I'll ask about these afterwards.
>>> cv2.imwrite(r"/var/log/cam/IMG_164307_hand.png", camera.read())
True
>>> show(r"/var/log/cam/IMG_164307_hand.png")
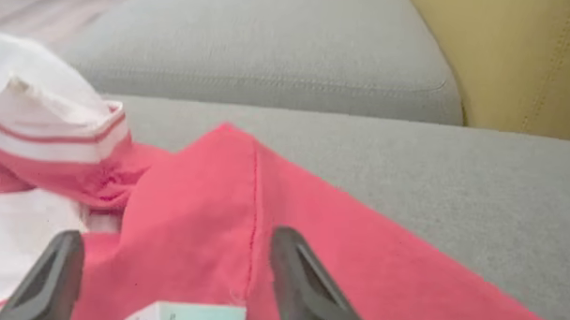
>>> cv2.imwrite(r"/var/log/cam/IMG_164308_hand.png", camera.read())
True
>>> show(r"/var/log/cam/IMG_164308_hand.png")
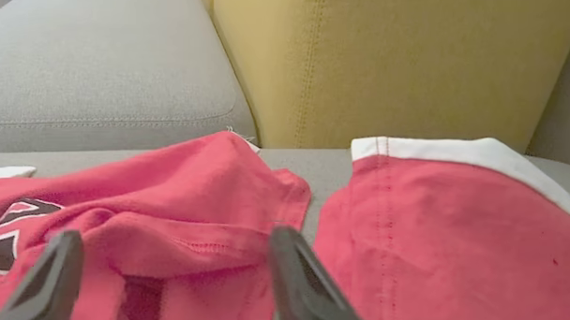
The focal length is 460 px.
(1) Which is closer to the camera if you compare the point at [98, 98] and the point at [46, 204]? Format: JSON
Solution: {"value": "point at [46, 204]"}
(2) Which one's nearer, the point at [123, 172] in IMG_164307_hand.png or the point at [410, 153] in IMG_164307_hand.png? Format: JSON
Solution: {"value": "point at [123, 172] in IMG_164307_hand.png"}
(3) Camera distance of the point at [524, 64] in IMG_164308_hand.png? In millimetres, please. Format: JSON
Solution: {"value_mm": 573}
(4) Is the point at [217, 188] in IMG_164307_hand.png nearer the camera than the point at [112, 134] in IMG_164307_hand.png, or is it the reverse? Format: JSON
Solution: {"value": "point at [217, 188] in IMG_164307_hand.png"}
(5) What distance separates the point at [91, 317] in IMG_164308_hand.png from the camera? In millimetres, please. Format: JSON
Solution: {"value_mm": 157}
